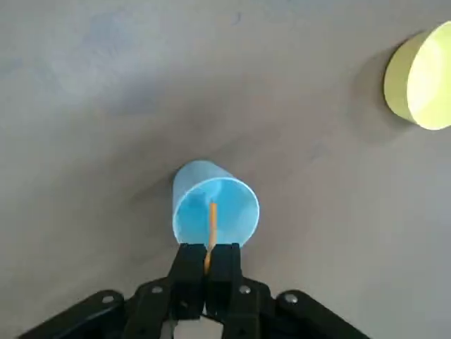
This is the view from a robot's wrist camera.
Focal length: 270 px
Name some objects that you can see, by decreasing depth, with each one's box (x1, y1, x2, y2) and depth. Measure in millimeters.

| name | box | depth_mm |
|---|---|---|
| yellow cup | [384, 21, 451, 130] | 348 |
| blue cup | [173, 160, 259, 246] | 208 |

